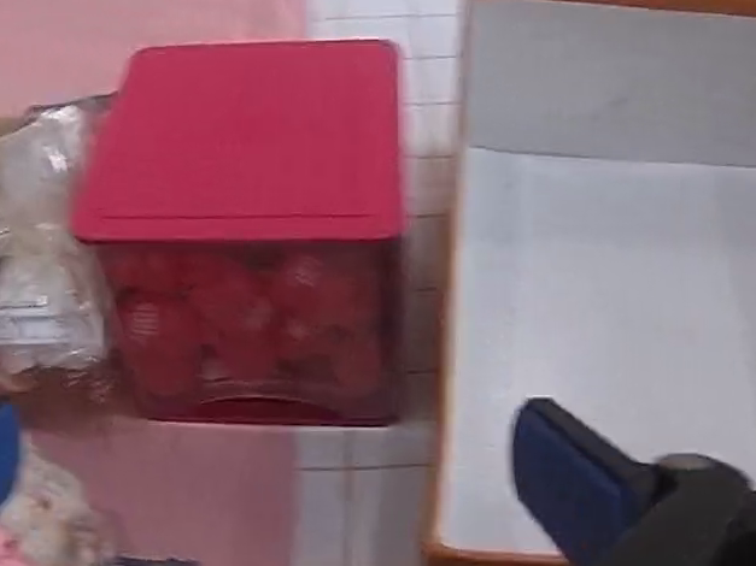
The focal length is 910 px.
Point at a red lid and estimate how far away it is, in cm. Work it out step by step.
Pixel: (245, 141)
Opposite edges: (97, 143), (399, 140)
Span in the image = √((399 − 97)² + (143 − 140)²) = 302 px
True span ≈ 11.8 cm
Distance = focal length × true span / span in the image = 910 × 11.8 / 302 = 35.6 cm
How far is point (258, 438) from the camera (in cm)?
38.5
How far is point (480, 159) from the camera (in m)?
0.492
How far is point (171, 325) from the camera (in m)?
0.358
